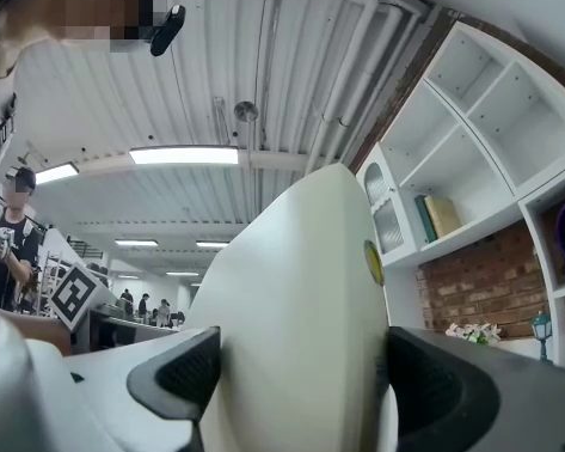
> Distance from camera to the surface at (182, 130): does it exceed 10 feet?
No
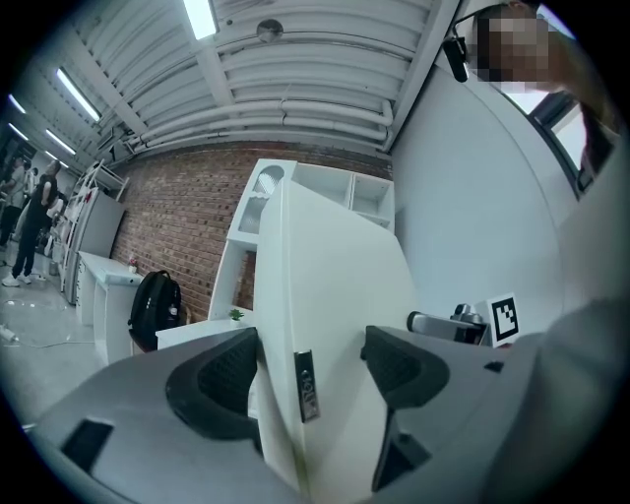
> Distance from camera to the surface at (366, 168): does it exceed 7 feet?
No
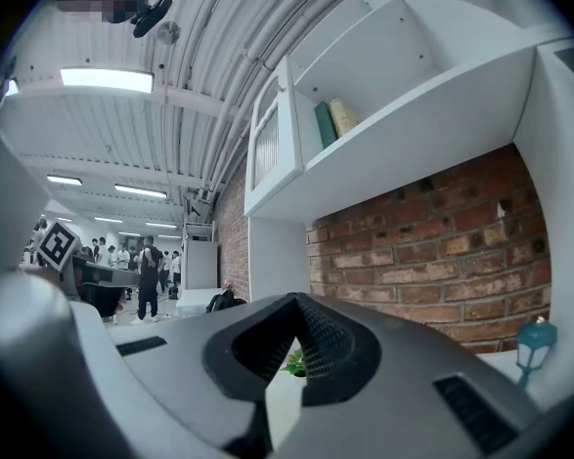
> Distance from camera to the surface at (218, 156): does it exceed 16 feet?
No
